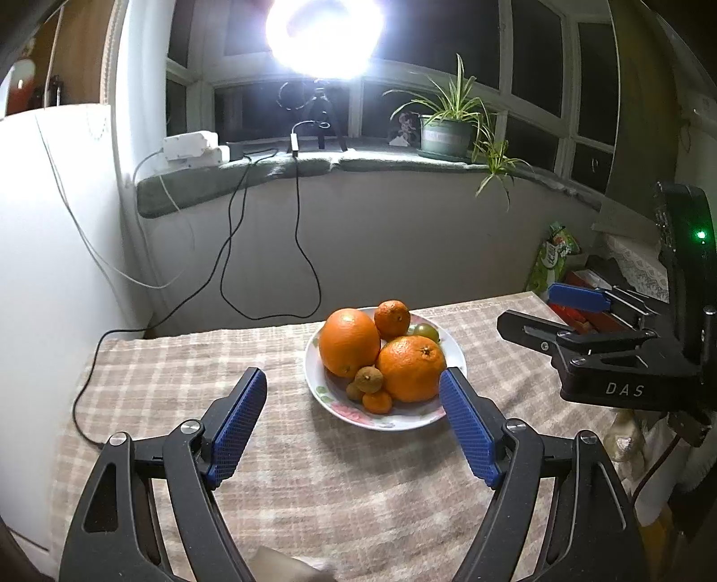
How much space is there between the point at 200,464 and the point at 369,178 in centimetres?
57.6

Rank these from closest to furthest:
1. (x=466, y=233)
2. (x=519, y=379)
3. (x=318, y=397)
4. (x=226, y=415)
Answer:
(x=226, y=415) → (x=318, y=397) → (x=519, y=379) → (x=466, y=233)

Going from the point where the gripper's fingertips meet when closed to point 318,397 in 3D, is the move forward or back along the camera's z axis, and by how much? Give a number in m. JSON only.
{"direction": "forward", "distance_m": 0.118}

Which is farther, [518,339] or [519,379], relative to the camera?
[519,379]

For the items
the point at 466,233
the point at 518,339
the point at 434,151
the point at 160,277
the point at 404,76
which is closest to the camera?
the point at 518,339

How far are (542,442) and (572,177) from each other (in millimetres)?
2319

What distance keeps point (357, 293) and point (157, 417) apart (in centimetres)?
54.7

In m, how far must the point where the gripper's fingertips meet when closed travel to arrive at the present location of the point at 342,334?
0.137

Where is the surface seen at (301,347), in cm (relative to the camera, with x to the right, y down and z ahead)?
(-6.7, 6.4, 34.7)

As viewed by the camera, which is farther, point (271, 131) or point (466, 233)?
point (271, 131)

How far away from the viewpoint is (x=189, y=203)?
1.526 feet

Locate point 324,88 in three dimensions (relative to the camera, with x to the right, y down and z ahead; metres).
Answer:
(-0.071, -0.505, 0.523)

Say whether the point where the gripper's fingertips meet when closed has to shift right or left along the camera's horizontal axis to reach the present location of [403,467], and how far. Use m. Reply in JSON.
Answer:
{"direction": "right", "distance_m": 0.046}

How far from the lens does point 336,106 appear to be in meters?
1.061

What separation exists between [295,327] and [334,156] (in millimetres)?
352

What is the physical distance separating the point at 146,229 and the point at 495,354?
2.289 feet

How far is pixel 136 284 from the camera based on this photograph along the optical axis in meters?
0.492

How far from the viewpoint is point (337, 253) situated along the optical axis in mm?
628

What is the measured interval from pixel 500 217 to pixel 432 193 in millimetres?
251

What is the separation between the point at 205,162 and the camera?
0.447m

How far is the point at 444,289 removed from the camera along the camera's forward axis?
782 millimetres

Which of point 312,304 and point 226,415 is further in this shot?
point 312,304

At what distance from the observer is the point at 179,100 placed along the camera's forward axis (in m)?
0.754

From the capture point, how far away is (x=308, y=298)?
0.677 metres

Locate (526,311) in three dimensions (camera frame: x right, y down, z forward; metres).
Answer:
(0.310, 0.025, 0.425)

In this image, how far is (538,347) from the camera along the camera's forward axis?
0.126m

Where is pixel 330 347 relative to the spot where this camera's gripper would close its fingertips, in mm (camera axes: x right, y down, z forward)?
(-23, 14, 136)
